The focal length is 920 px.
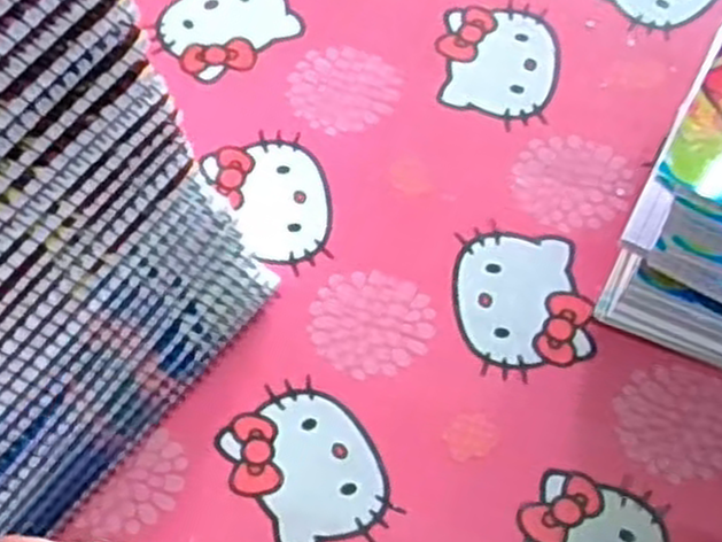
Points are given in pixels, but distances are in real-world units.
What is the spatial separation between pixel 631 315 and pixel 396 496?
0.152 meters

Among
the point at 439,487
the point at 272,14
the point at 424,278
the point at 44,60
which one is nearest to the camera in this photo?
the point at 44,60

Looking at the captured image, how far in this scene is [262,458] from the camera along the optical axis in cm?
46.8

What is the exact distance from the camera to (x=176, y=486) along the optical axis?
46.6 cm

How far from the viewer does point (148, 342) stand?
443 mm

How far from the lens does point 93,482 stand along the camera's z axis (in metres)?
0.460

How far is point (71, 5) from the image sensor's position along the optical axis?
0.295 meters

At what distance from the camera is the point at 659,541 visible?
1.428 feet

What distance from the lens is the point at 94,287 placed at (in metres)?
0.388

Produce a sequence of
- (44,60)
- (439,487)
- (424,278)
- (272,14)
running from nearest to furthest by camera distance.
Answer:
(44,60), (439,487), (424,278), (272,14)

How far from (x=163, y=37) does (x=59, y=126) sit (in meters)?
0.290

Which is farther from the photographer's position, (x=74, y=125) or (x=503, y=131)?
(x=503, y=131)

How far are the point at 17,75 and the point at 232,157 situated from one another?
0.861 ft

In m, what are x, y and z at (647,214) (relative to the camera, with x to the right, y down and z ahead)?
(0.140, -0.027, 0.447)

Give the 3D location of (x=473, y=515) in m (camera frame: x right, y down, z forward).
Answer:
(0.057, 0.123, 0.450)

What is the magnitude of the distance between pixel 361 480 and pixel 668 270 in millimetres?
182

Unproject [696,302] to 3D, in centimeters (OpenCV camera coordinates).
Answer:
(16.5, 1.6, 44.6)

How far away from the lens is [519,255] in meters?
0.513

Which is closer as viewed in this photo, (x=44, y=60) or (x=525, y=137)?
(x=44, y=60)

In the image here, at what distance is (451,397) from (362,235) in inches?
4.31

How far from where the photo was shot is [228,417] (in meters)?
0.479

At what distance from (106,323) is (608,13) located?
0.369 meters

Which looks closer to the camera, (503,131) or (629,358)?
(629,358)
